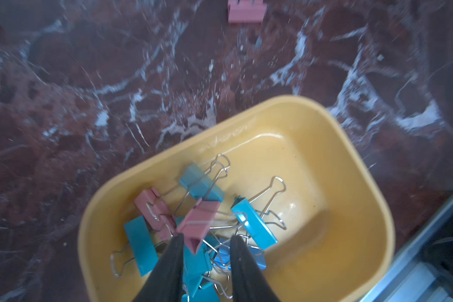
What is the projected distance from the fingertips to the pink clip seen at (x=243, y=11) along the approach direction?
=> About 234 millimeters along the axis.
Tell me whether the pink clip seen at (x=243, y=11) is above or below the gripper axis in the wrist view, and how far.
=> You need 137 millimeters up.
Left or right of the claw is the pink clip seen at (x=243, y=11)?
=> Right.
